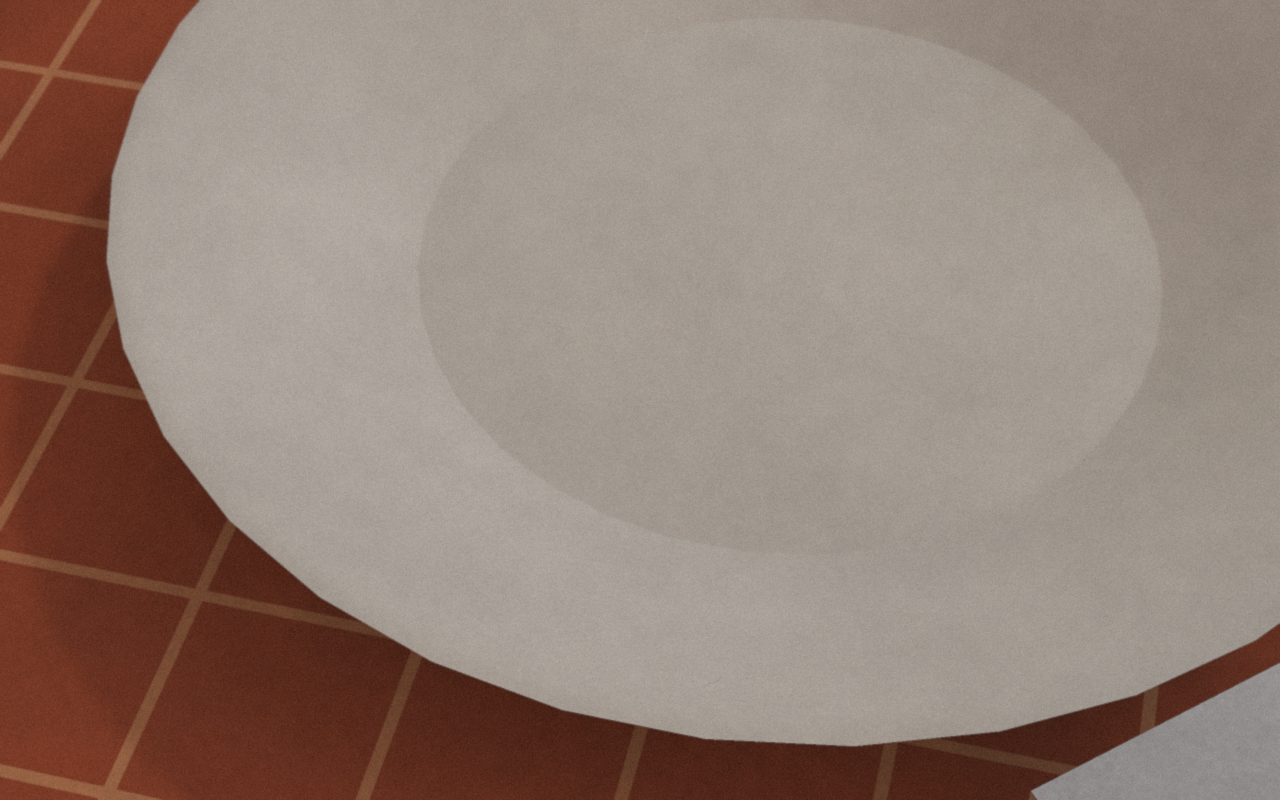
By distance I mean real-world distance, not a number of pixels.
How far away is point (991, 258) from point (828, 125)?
3.8cm

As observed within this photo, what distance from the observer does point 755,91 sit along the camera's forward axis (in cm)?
36.3

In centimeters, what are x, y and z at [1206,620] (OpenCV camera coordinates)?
(7.0, 2.7, 27.0)

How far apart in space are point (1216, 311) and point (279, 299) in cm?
13.8

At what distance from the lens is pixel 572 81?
1.196ft

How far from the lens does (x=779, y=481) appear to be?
0.309 metres

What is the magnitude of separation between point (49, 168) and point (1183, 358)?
18.3cm

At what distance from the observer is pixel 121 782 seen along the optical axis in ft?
0.928

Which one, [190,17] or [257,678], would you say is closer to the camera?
[257,678]

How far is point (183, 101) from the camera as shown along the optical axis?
13.16 inches

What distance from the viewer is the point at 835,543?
0.990 ft

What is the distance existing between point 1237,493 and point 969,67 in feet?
0.336

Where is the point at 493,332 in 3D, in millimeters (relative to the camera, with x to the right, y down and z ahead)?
(-22, -10, 328)

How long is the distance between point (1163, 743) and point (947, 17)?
17.3 cm

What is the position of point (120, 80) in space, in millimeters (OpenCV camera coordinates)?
(-88, -54, 372)

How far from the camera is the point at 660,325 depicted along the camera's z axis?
32.9 cm

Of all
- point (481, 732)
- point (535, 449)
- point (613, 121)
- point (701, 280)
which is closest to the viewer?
point (481, 732)

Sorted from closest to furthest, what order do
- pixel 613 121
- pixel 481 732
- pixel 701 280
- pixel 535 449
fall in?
pixel 481 732, pixel 535 449, pixel 701 280, pixel 613 121

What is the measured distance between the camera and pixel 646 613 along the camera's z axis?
0.933 ft

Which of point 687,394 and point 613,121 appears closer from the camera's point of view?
point 687,394

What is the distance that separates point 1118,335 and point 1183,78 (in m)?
0.053

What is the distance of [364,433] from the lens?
306 millimetres
